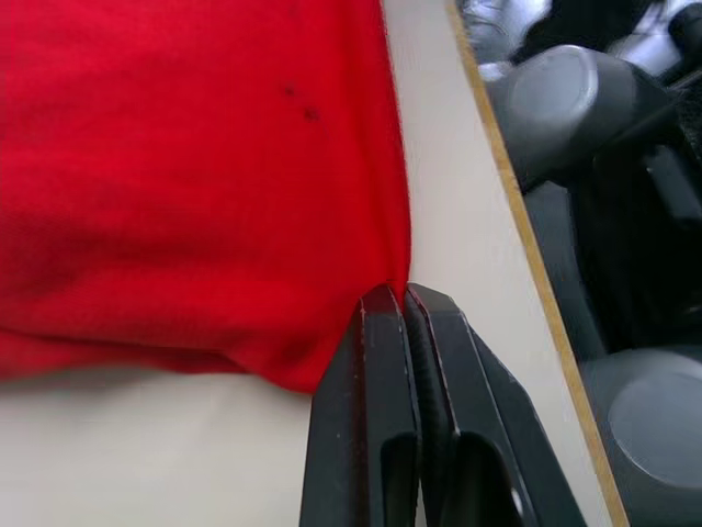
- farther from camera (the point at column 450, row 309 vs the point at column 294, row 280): the point at column 294, row 280
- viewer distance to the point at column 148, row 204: 0.10 m
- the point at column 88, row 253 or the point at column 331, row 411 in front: the point at column 331, row 411
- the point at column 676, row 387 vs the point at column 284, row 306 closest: the point at column 284, row 306
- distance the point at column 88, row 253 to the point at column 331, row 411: 0.07 m
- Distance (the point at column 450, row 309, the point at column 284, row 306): 0.04 m
